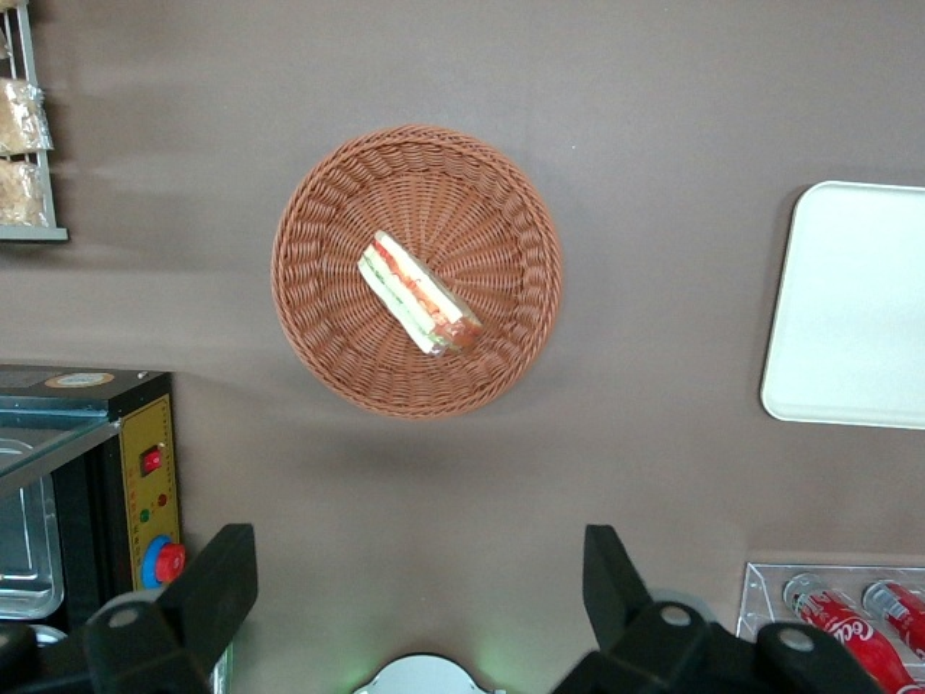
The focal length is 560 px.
If the left arm grips the sandwich across its width and the right arm grips the basket at pixel 320,311 the same way, which arm's gripper is open wider, left arm or right arm?

right arm

Suppose someone pokes the basket at pixel 320,311 so it slides left in the picture; does it go away from the centre or toward the centre of the frame?

away from the centre

If a grasp were aimed at the exact centre of this view, on which side of the basket at pixel 320,311 would the gripper close, left or right?

right

